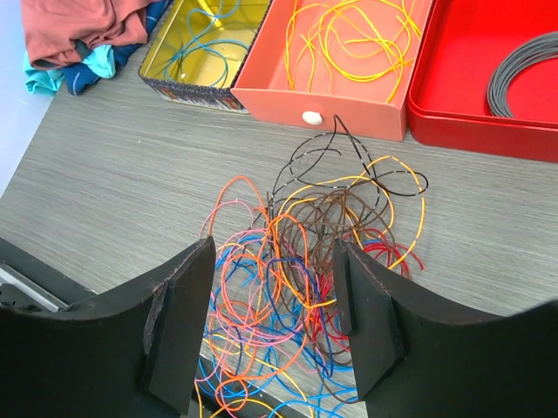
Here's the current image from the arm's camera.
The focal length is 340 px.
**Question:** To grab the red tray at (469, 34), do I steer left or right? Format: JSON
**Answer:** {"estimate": "right"}

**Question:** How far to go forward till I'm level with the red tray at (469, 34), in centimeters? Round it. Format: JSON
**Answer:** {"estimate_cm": 29}

